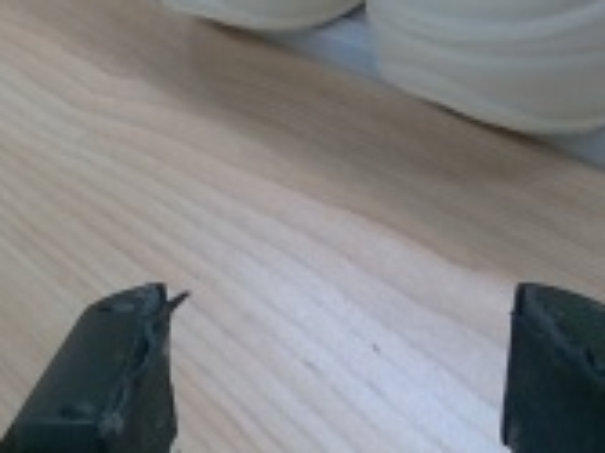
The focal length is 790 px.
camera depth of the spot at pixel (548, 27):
18.2 cm
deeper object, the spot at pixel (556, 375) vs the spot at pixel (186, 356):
the spot at pixel (186, 356)
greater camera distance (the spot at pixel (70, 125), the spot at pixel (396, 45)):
the spot at pixel (70, 125)
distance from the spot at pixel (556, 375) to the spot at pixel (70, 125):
23.9 cm
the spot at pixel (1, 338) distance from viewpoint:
23.8 cm
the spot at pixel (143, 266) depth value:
24.1 cm
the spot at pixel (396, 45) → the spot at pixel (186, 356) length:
10.0 cm
